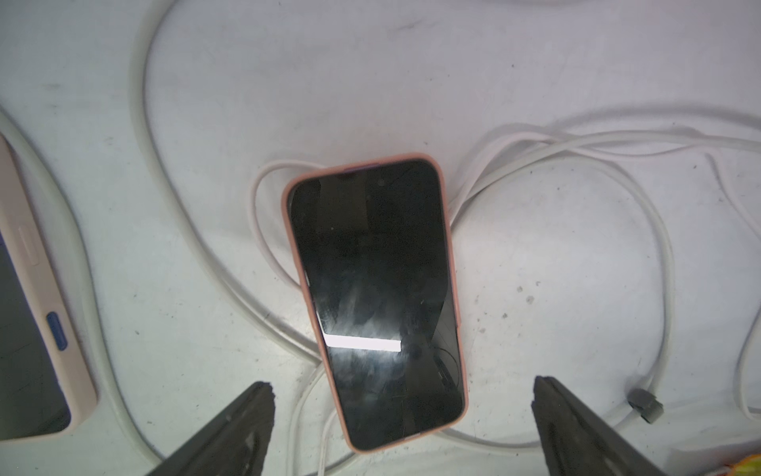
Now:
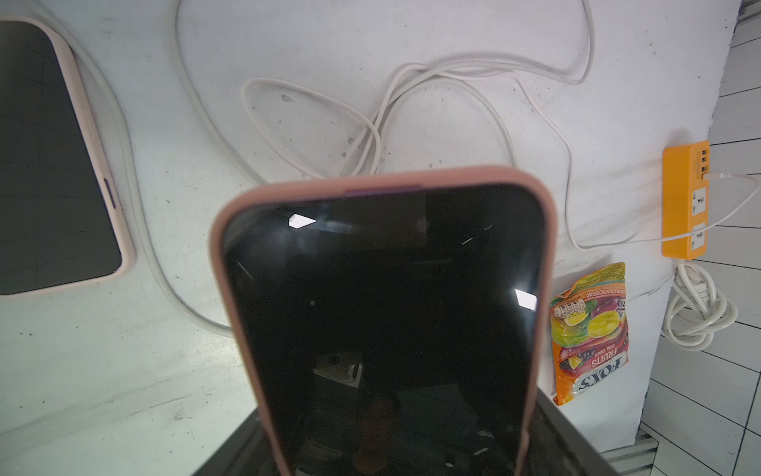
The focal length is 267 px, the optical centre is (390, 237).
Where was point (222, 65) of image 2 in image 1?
[212, 147]
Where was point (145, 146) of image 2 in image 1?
[107, 262]
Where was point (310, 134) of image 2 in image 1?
hidden
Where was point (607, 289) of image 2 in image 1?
out of view
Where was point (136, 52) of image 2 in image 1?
[91, 134]
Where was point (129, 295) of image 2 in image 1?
[91, 440]
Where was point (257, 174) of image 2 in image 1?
[255, 300]
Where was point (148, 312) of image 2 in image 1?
[114, 459]
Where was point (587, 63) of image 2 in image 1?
out of view
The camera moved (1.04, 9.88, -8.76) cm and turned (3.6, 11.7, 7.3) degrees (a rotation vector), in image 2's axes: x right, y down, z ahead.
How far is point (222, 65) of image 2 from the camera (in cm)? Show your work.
Match in image 1: (212, 147)
Lens distortion: small, but non-square pixels can throw off triangulation
Depth ≈ 19.7 cm
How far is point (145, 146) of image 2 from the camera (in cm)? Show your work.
Match in image 1: (107, 262)
Lens distortion: small
Corrected for the turn = (107, 262) rotated by (-3.6, -11.7, -7.3) degrees = (-40, 341)
Shift in y = 341 - 146 = 195 px
Pixels from centre = 341 - 237 = 104 px
Depth = (focal length × move down - pixels from centre × move ahead) / shift = (267 × 9.88 - 104 × (-8.76)) / 195 = (2637.96 - (-911.04)) / 195 = 3549 / 195 = 18.2 cm
